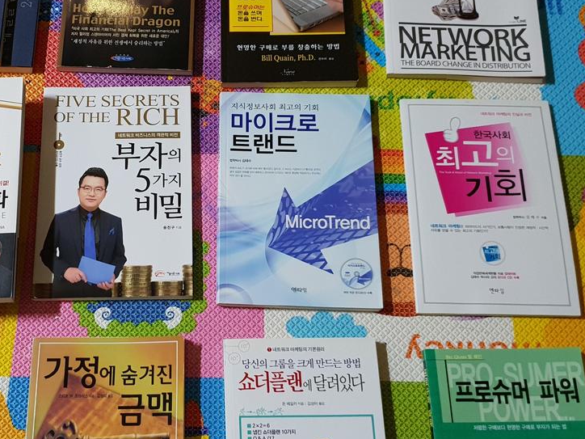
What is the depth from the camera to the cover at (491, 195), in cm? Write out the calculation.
Edges: (490, 100), (490, 316)
True size across the view ~ 21.2 cm
Size in the image = 316 - 100 = 216 px
Focal length ~ 780 px
Distance from the camera = focal length * true size / size in the image = 780 * 21.2 / 216 = 76.6 cm
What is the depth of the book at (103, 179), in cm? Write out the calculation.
Edges: (113, 87), (113, 297)
True size across the view ~ 21.0 cm
Size in the image = 297 - 87 = 210 px
Distance from the camera = focal length * true size / size in the image = 780 * 21.0 / 210 = 78.0 cm
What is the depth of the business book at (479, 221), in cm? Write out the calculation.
Edges: (489, 100), (489, 315)
True size across the view ~ 21.2 cm
Size in the image = 315 - 100 = 215 px
Distance from the camera = focal length * true size / size in the image = 780 * 21.2 / 215 = 76.9 cm
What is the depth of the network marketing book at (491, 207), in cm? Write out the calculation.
Edges: (491, 99), (490, 315)
True size across the view ~ 21.3 cm
Size in the image = sqrt((491 - 490)**2 + (315 - 99)**2) = 216 px
Distance from the camera = focal length * true size / size in the image = 780 * 21.3 / 216 = 76.9 cm
